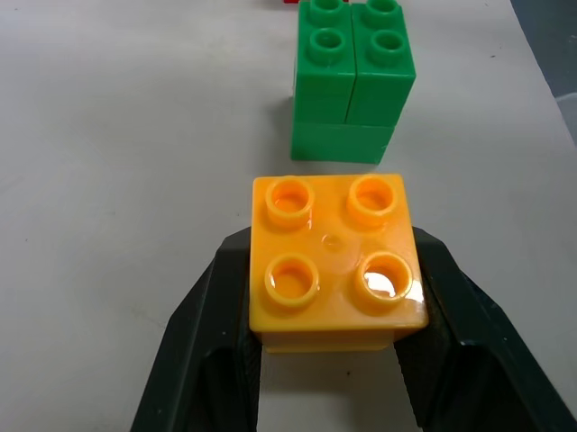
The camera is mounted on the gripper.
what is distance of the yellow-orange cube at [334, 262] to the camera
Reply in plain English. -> 71 mm, roughly.
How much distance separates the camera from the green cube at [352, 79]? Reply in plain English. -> Depth: 96 mm.
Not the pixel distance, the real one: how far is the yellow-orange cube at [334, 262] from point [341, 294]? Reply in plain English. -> About 7 mm, straight-line.
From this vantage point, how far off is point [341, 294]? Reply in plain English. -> Around 69 mm.
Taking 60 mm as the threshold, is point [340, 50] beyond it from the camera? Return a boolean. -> true
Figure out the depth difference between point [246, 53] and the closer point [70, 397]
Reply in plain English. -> My estimate is 65 mm.
